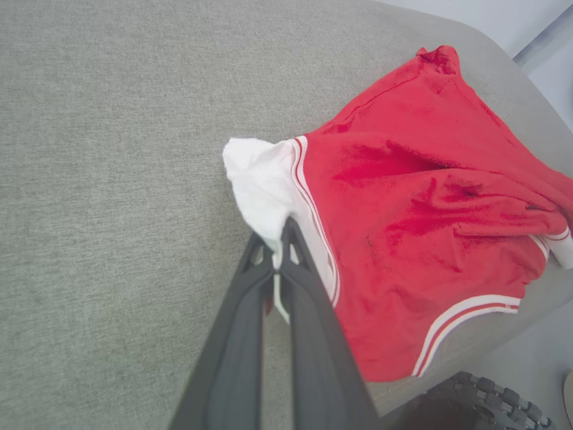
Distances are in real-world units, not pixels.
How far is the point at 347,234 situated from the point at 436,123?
0.179 meters

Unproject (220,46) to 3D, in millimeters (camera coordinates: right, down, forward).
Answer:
(-61, -157, 264)

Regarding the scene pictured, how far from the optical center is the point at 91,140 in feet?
0.617

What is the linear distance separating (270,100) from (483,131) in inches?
10.11

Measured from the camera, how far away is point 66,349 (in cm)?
14.9

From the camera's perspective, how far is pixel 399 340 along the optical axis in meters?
0.211

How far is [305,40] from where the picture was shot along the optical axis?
1.025ft

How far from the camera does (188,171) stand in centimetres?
20.2

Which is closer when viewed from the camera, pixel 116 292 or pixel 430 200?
pixel 116 292

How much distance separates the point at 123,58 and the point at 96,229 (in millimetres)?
144

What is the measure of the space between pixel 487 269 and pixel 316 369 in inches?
10.42

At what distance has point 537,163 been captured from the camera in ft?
1.087

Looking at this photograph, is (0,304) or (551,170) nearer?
(0,304)

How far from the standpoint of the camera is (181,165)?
7.95 inches

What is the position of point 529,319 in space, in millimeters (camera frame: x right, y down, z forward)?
(247, 106, 289)

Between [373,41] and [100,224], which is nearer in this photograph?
[100,224]

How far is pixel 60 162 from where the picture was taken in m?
0.177
